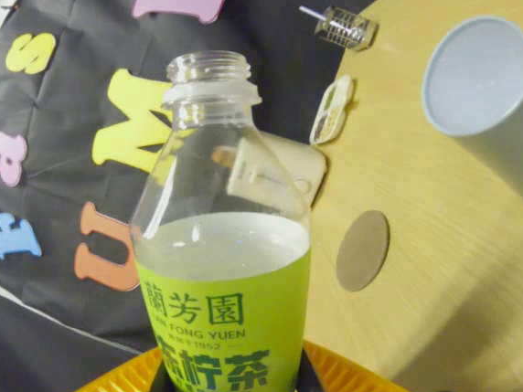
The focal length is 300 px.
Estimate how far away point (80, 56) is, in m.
0.687
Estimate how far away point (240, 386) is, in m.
0.091
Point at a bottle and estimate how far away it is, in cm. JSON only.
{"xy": [221, 215], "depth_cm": 8.2}
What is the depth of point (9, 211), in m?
0.929
